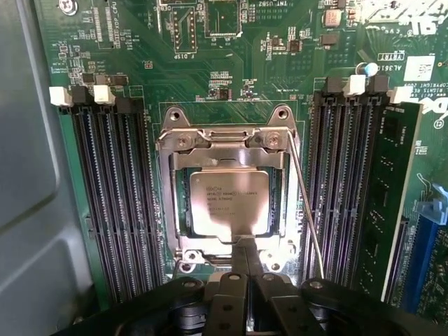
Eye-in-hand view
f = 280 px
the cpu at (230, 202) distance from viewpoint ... 6 inches
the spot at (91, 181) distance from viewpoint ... 6 inches
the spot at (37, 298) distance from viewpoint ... 5 inches
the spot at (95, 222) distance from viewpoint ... 6 inches
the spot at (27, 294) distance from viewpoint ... 5 inches
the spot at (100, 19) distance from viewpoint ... 5 inches
